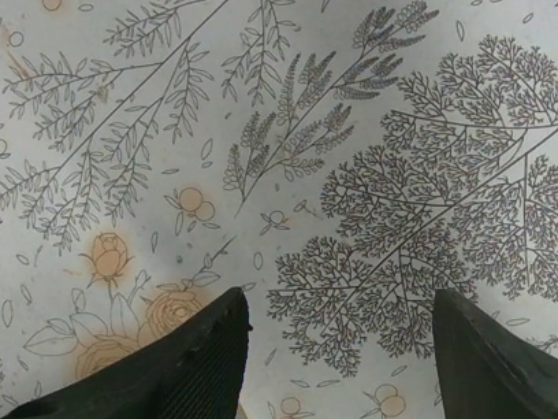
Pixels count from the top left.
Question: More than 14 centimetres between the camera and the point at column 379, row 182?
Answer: Yes

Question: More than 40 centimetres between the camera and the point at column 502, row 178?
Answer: No

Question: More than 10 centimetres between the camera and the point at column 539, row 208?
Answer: Yes

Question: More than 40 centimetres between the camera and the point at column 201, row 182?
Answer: No

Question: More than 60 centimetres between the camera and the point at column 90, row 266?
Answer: No

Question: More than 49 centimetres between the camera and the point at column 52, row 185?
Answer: No

